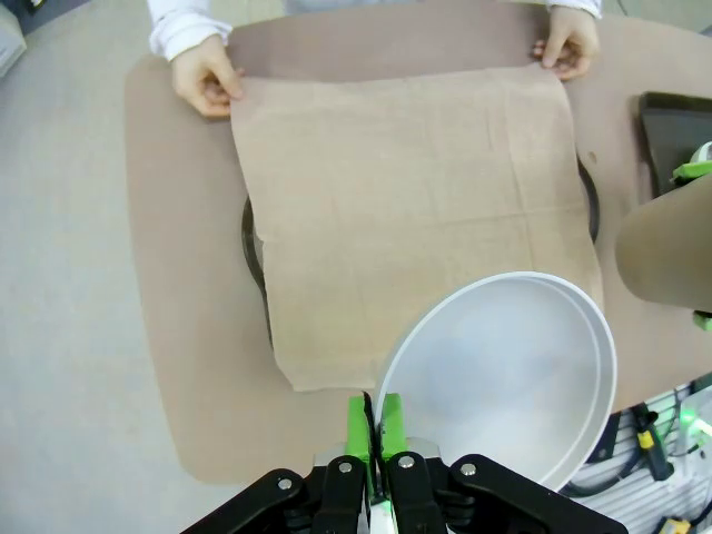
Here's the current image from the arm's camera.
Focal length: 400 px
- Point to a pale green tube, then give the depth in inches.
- I can't see the pale green tube here.
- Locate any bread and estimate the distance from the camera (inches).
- I can't find the bread in this picture.
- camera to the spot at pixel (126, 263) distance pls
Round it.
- That's 43 inches.
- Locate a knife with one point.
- There isn't a knife in this view.
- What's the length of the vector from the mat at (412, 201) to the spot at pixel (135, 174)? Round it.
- About 13 inches.
